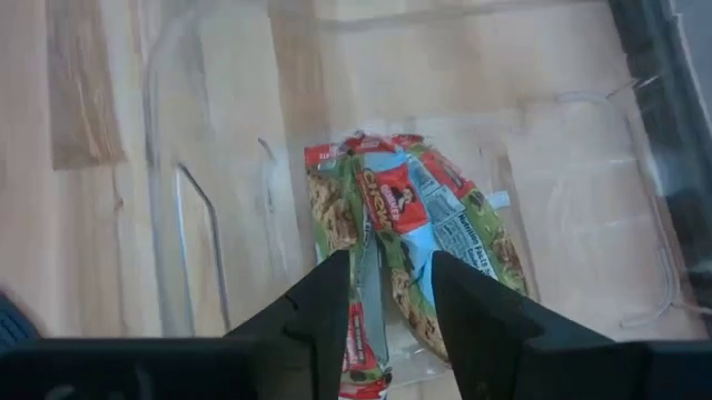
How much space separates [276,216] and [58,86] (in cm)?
15.0

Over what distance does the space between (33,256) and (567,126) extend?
0.32 m

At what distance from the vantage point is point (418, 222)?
0.536ft

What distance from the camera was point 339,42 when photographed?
22.6 centimetres

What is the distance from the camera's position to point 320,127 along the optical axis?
8.52 inches

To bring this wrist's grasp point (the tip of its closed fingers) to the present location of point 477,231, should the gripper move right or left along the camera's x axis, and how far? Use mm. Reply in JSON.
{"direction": "right", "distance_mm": 50}

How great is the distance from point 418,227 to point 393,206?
0.01 meters

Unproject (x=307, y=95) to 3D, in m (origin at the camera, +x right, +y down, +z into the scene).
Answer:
(-0.030, -0.065, 0.219)

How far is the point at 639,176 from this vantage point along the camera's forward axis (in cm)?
22.5

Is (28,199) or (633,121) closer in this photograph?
(28,199)

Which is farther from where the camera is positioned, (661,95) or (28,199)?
(661,95)

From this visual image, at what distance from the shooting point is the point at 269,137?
0.700ft

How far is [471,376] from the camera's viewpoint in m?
0.08

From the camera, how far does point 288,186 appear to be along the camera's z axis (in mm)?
209

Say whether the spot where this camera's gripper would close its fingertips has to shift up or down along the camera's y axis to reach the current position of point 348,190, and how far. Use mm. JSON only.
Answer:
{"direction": "up", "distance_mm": 25}

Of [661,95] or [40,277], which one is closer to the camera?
[40,277]

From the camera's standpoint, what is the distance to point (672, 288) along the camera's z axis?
21.2 cm

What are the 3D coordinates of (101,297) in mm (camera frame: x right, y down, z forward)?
(-137, 51, 193)

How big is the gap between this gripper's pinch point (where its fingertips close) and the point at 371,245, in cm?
6.7

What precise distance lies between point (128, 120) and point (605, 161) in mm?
291

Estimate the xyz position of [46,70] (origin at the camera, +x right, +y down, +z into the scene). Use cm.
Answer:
(-18.3, -7.8, 21.1)

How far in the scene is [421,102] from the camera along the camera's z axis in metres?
0.22

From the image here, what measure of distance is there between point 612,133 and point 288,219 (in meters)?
0.21

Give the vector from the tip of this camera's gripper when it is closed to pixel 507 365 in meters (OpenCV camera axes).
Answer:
(0.016, 0.010, -0.046)

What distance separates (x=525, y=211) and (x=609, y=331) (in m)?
0.08
